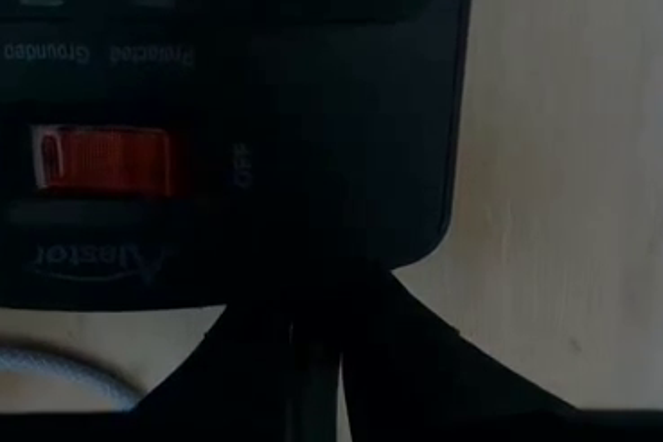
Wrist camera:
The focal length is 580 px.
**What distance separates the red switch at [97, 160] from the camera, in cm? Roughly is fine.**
About 8 cm.

